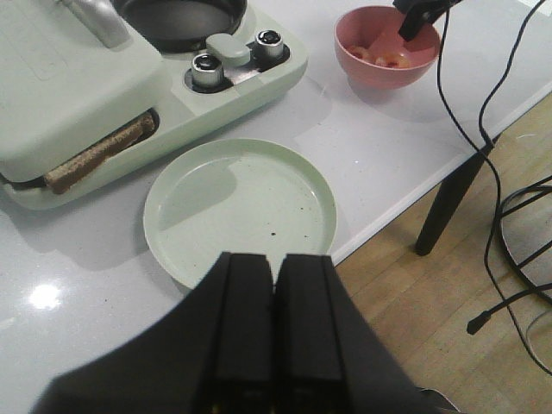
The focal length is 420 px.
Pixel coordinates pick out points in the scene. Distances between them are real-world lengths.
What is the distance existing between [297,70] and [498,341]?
1.06 m

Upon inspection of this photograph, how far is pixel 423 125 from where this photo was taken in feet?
1.72

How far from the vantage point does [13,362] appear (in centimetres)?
33.5

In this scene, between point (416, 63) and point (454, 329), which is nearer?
point (416, 63)

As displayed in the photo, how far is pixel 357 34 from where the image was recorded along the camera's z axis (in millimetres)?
568

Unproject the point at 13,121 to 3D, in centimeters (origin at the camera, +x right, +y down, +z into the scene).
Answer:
(-21.0, -5.3, 34.0)

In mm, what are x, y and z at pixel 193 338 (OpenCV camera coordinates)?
(-15, 27, 76)

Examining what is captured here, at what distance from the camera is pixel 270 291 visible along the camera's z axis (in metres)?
0.10

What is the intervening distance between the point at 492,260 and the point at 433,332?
326mm

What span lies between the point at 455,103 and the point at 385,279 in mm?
801

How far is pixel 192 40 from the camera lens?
1.555 ft

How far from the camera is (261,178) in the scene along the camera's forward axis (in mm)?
452

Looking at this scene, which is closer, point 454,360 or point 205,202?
point 205,202

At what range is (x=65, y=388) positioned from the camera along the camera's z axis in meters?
0.06

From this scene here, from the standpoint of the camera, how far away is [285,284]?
0.10m

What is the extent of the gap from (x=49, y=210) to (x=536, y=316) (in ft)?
4.26

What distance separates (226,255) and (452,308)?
126.1cm

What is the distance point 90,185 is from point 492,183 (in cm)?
144.9

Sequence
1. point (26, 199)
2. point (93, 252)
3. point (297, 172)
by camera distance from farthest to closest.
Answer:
point (297, 172) → point (93, 252) → point (26, 199)

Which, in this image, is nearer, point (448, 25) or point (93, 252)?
point (93, 252)

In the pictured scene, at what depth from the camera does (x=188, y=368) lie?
6.9cm

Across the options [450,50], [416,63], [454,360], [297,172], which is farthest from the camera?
[454,360]

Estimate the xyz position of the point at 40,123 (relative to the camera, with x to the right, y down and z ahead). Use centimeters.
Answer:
(-18.7, -5.1, 33.8)
